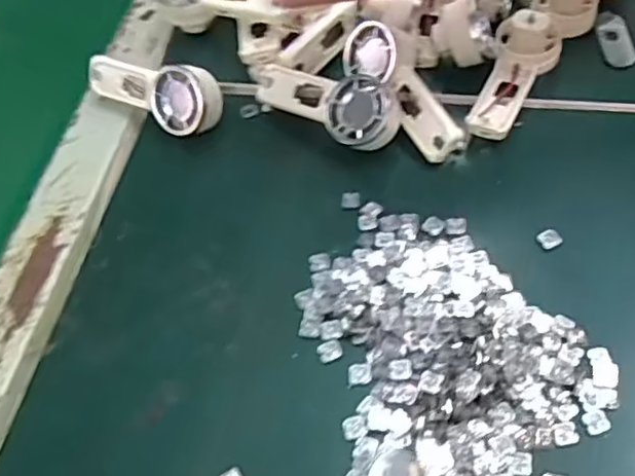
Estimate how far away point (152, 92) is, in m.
0.378
